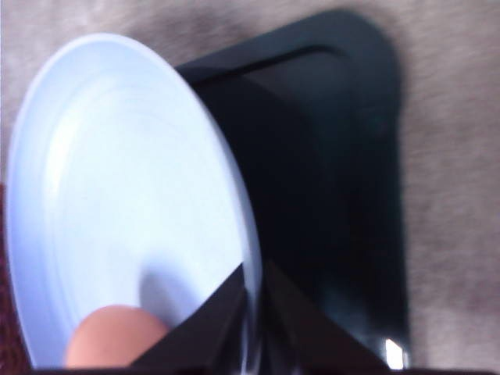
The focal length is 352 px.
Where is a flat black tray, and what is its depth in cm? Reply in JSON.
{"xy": [336, 156], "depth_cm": 12.2}
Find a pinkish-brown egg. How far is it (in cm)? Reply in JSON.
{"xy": [110, 336], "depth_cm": 14.9}
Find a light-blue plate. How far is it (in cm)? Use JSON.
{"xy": [118, 172], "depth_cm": 18.0}
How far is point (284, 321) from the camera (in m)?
0.082
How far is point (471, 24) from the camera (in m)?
0.100
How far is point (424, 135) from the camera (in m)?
0.109
